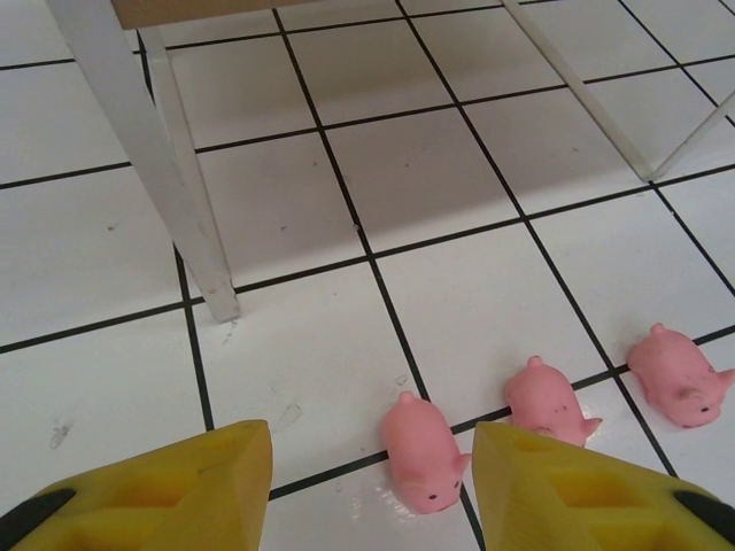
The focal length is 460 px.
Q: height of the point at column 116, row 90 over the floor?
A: about 13.9 cm
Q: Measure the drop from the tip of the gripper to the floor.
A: about 12.1 cm
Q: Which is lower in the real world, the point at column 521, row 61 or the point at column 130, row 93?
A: the point at column 521, row 61
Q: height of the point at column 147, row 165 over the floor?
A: about 11.3 cm
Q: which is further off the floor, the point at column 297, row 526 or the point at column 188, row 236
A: the point at column 188, row 236
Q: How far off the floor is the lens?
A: about 21.9 cm
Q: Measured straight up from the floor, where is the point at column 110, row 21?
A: about 15.5 cm
